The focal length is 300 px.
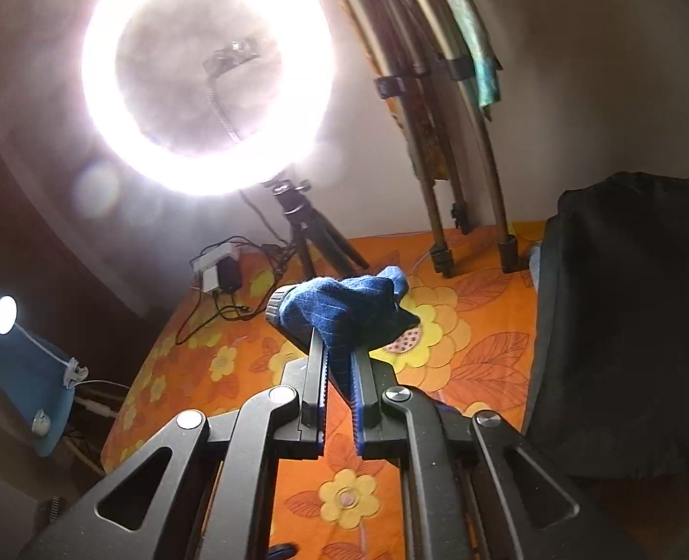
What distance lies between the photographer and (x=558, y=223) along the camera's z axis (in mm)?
217

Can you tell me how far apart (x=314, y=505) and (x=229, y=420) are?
269 mm

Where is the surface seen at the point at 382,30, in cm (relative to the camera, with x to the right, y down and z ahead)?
(3.4, -20.6, 18.0)

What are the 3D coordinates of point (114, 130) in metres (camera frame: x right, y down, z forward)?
(-0.243, -0.155, 0.212)

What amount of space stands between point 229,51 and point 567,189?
441 millimetres

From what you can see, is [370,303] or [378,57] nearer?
[370,303]

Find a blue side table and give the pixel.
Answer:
[24, 381]

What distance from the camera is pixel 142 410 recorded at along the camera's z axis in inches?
18.65

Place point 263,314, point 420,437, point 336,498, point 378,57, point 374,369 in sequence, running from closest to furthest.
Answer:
point 420,437 → point 374,369 → point 378,57 → point 336,498 → point 263,314

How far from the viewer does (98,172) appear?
0.670m

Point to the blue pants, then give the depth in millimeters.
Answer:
(346, 318), 103 millimeters

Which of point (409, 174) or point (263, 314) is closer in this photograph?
point (409, 174)

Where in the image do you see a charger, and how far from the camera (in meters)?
(221, 270), 0.589 meters

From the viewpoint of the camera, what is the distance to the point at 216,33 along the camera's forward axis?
22.6cm

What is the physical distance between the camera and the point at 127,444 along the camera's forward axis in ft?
1.393

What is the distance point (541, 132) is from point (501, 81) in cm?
7.7

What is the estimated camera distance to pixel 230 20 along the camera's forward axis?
0.214 m

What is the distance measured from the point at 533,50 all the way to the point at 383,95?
0.181 meters

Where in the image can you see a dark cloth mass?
[620,318]

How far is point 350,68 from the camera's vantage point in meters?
0.273

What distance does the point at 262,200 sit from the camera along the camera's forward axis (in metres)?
0.502
